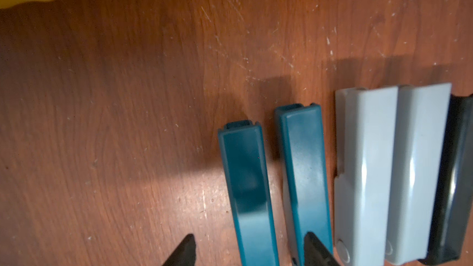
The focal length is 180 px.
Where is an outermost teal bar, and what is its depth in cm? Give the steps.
Pixel: (245, 192)
Edge pixels: (231, 211), (271, 206)
Apparent size = sqrt((271 - 231)^2 + (211 - 206)^2) = 40 px
Actual size ≈ 2.6 cm
Distance = focal length * actual size / apparent size = 180 * 2.6 / 40 = 11.7 cm
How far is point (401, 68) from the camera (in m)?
0.152
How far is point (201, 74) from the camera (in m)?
0.133
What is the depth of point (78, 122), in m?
0.128
